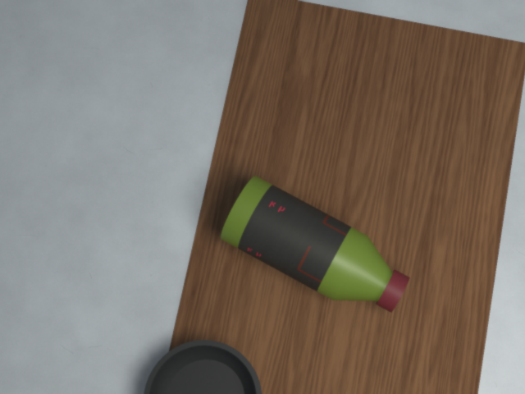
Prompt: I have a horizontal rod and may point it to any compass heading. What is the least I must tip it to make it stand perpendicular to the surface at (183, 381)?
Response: 90 degrees

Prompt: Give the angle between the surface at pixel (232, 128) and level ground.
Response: 0 degrees

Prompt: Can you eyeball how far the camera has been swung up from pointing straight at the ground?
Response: 12 degrees

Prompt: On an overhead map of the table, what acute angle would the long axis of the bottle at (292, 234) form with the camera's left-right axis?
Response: 29 degrees

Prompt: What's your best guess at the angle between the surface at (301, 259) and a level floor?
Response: 33 degrees

